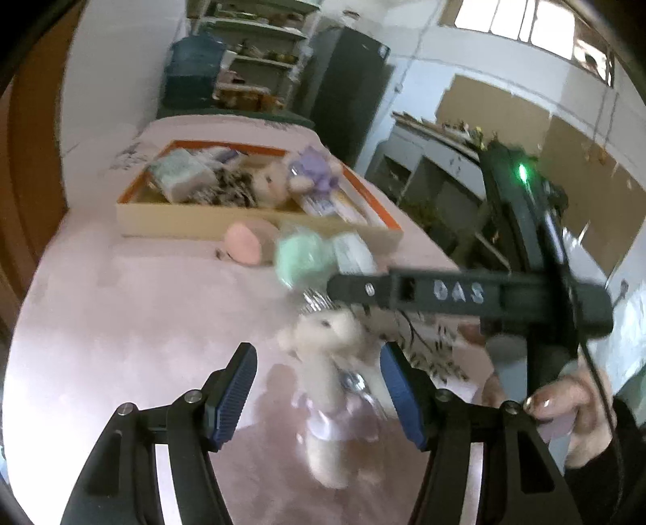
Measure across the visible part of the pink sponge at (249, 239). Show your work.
Actual span ~ 3.6 cm
Endpoints: (244, 264), (255, 219)
Span in the image = sqrt((255 - 244)**2 + (264 - 219)**2) = 46 px
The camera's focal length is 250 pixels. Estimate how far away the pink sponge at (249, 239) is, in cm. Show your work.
Distance from the camera = focal length * actual span / span in the image = 250 * 3.6 / 46 = 19.6 cm
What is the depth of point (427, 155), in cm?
121.9
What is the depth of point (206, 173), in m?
0.21
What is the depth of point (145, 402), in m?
0.10
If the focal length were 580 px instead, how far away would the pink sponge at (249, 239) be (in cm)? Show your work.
Distance from the camera = focal length * actual span / span in the image = 580 * 3.6 / 46 = 45.4 cm
